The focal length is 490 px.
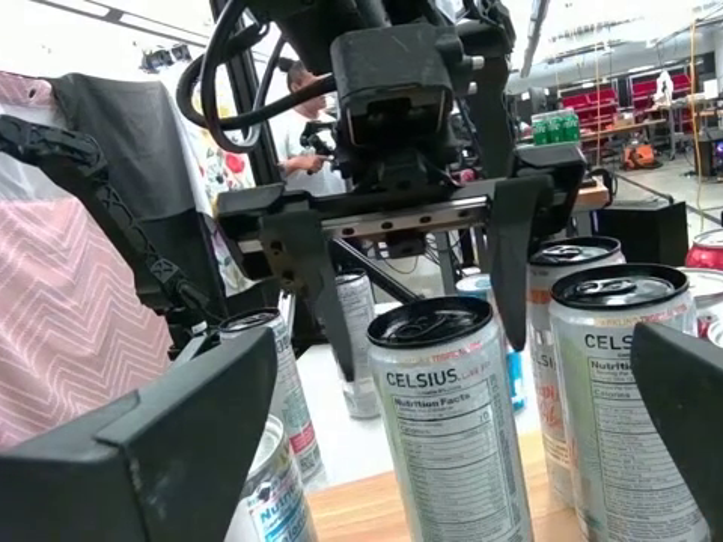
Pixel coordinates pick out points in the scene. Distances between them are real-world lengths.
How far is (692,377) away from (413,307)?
0.139 m

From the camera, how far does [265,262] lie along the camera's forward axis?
0.253 metres

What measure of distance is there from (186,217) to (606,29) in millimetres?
3769

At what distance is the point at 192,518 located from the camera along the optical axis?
7.7 centimetres

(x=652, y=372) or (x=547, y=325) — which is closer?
(x=652, y=372)

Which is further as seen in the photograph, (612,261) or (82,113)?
(82,113)

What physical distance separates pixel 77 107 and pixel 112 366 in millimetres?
520

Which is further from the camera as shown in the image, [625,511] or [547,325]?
[547,325]

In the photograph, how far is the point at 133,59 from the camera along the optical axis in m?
1.342

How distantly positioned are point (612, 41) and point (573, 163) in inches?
166.25

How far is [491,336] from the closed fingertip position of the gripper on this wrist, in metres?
0.082

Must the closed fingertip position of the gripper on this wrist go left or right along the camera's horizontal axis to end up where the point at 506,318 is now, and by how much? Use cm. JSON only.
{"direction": "right", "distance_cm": 4.3}

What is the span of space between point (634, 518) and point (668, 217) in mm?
1160

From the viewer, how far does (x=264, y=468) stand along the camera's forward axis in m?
0.178

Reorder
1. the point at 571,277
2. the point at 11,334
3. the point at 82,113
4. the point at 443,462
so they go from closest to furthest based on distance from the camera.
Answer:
the point at 443,462, the point at 571,277, the point at 11,334, the point at 82,113

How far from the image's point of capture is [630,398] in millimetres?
180

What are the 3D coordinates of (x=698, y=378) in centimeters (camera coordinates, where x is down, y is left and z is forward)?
(1.9, -5.8, 7.9)

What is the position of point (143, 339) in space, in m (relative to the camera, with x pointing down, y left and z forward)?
(0.127, 0.401, 0.947)

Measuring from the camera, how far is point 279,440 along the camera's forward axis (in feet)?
0.635

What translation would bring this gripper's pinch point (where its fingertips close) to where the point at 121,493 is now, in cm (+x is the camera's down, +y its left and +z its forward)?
(1.0, 5.0, -4.5)

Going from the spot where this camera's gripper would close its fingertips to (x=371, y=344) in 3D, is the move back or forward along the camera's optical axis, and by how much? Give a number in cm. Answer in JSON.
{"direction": "forward", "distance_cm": 8.6}

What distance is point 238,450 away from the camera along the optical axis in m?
0.091

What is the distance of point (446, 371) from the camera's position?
6.98 inches

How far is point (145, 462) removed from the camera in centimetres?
6.6

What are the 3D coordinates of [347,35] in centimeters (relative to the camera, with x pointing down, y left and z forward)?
(-10.0, 0.6, 20.6)

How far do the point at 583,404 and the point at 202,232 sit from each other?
3.748 feet

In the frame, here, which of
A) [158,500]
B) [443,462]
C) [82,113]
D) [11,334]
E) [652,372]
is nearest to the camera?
[158,500]
